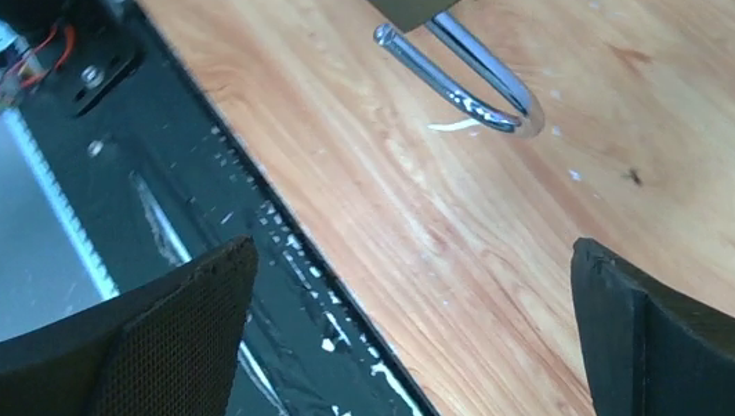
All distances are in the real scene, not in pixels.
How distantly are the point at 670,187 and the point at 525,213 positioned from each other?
7.5cm

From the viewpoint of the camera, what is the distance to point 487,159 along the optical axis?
0.324 m

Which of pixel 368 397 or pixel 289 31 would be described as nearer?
pixel 368 397

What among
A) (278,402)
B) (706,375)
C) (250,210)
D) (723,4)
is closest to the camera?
(706,375)

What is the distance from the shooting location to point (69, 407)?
3.14 inches

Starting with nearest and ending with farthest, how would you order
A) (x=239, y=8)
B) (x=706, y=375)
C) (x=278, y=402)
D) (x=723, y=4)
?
(x=706, y=375) → (x=723, y=4) → (x=278, y=402) → (x=239, y=8)

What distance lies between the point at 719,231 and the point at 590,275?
7.50 inches

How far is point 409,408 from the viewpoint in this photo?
1.060 ft

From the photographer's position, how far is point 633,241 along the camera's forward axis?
287 mm

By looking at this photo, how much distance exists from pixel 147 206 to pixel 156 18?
137 mm

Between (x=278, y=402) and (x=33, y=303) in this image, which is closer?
(x=278, y=402)

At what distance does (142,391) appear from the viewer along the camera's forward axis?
0.098m

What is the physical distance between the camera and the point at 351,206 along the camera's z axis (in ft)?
1.159

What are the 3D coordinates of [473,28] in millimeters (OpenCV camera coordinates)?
(62, -105, 338)

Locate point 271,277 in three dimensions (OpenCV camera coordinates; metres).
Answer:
(-0.056, 0.041, 0.368)

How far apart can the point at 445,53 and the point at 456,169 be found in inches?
2.80

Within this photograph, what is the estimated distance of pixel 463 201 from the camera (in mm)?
326

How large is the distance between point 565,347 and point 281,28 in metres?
0.263

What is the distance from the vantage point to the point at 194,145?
405 mm

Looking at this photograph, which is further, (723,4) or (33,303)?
(33,303)

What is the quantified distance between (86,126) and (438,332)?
292 mm

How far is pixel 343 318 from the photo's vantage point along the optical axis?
1.133 feet

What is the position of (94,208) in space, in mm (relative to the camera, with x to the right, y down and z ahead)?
(-183, -1, 427)
